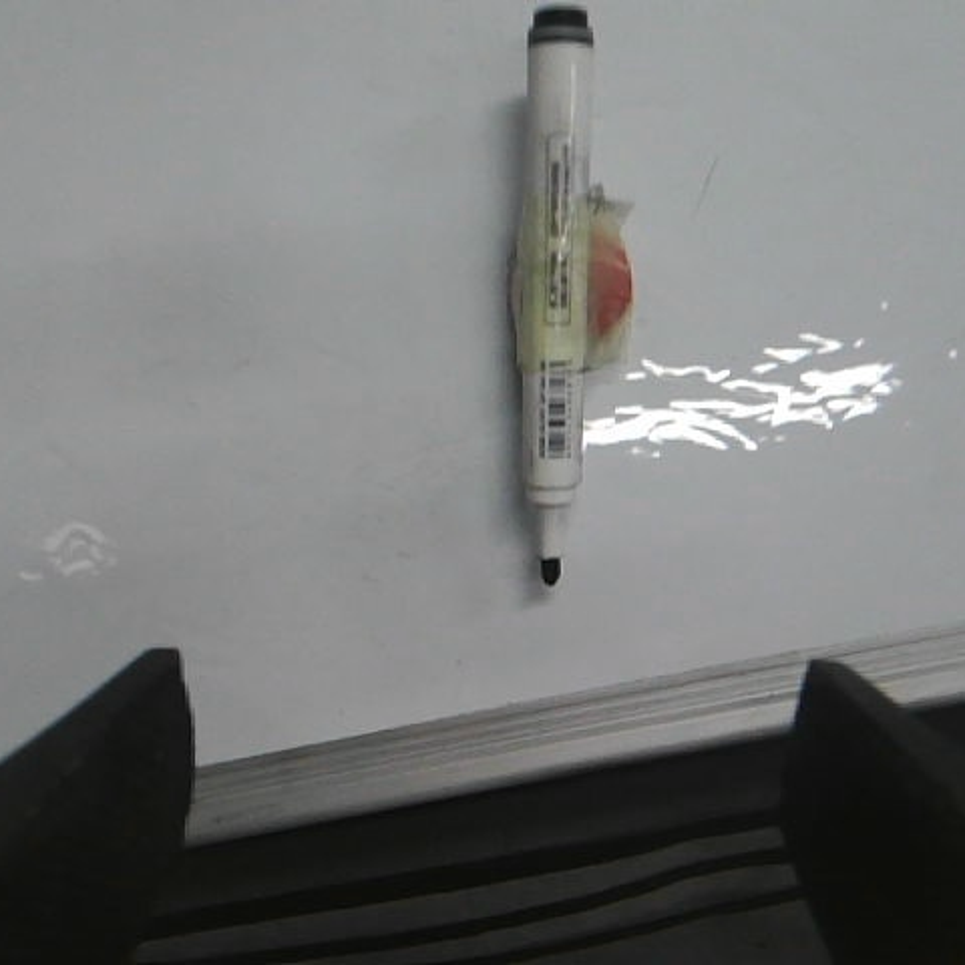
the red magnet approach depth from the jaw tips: 14.2cm
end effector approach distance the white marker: 13.1cm
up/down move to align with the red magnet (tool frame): up 2.1cm
